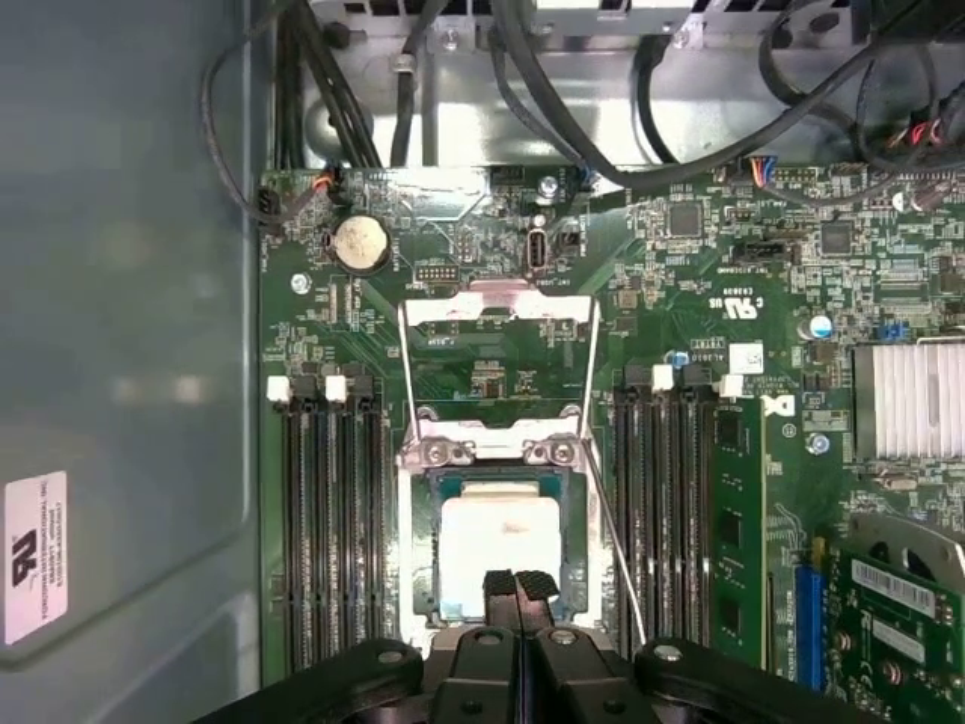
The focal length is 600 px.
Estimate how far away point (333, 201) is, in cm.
22.5
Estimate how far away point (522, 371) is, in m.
0.23
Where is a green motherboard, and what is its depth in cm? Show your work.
Position in the image: (490, 338)
Edge pixels: (261, 432), (890, 432)
Size in the image = 890 − 261 = 629 px
Actual size ≈ 23.2 cm
Depth = focal length × actual size ÷ size in the image = 600 × 23.2 ÷ 629 = 22.1 cm
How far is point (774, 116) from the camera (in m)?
0.24
